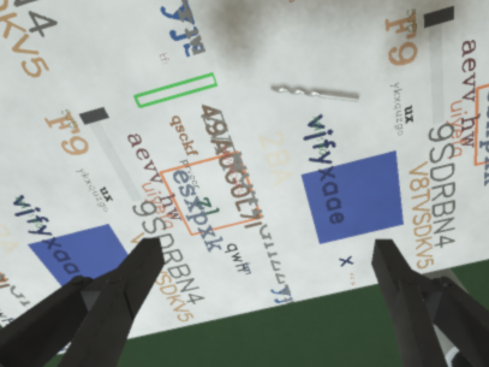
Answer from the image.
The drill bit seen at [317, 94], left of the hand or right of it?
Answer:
Hmm, right.
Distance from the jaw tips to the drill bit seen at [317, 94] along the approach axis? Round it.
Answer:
I'd say 16 centimeters.
